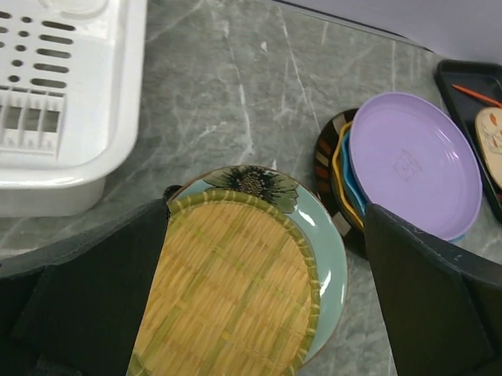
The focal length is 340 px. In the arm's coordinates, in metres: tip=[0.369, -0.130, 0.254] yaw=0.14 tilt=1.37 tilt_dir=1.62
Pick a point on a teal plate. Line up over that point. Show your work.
Teal plate: at (274, 188)
Going straight down, the gripper lands at: (186, 273)
Error right in the picture ≈ 0.080 m
Error up in the picture ≈ 0.094 m
Picture right, in the arm's axes = (cos(yaw), sin(yaw)) = (cos(0.14), sin(0.14)) = (0.990, 0.140)
Picture up, in the arm's axes = (-sin(yaw), cos(yaw)) = (-0.140, 0.990)
Move = error right · picture right + error up · picture up = 0.080 · (0.990, 0.140) + 0.094 · (-0.140, 0.990) = (0.066, 0.104) m
Target = tip + move = (0.369, -0.130) + (0.066, 0.104) = (0.435, -0.026) m
Length of the move = √(0.066² + 0.104²) = 0.123 m
Lined up already (within 0.02 m)? 0.123 ≥ 0.02, so no
